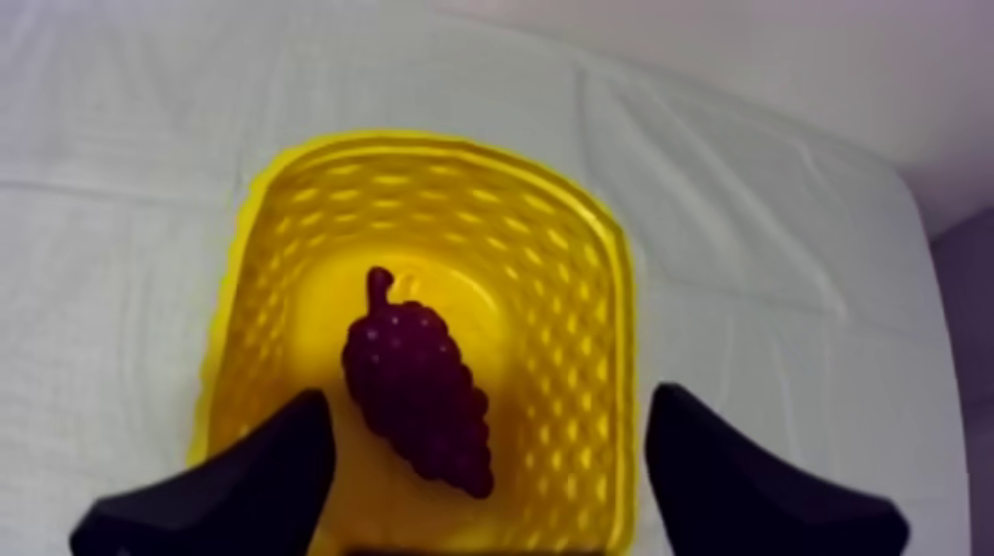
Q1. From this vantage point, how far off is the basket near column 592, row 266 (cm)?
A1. 31.3 cm.

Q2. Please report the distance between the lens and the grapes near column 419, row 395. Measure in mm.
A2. 311 mm.

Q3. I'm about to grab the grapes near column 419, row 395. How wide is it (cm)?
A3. 6.8 cm.

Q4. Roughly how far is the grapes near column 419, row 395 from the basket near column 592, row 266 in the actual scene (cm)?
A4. 11.9 cm.

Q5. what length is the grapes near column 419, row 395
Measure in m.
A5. 0.128 m.

